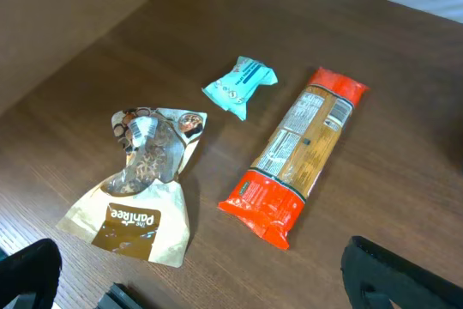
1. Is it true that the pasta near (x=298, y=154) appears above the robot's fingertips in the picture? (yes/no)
Yes
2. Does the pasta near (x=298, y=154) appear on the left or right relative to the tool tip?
right
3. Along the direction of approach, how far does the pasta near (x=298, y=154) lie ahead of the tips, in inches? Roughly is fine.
11
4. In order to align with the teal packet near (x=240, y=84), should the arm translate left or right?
right
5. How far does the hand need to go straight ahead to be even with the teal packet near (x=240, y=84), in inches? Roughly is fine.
14
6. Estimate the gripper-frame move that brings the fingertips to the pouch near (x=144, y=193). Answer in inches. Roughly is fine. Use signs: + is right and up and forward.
(-3, -5, 9)
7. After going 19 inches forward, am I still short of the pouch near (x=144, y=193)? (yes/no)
No
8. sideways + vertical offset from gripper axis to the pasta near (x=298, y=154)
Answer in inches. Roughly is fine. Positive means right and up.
(5, -4)
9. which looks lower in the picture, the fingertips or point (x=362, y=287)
Point (x=362, y=287)
